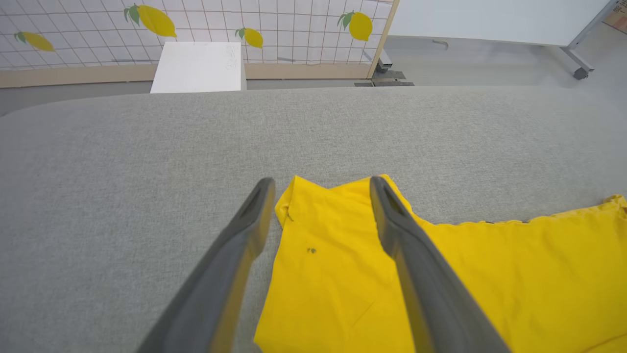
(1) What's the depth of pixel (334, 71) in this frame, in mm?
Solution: 880 mm
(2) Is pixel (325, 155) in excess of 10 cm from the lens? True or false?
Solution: true
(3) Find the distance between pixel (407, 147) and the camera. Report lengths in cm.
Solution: 29.0 cm
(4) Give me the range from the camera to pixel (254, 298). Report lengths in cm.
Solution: 18.6 cm
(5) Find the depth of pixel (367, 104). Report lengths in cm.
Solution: 33.1 cm
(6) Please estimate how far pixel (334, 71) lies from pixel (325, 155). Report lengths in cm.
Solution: 70.3 cm
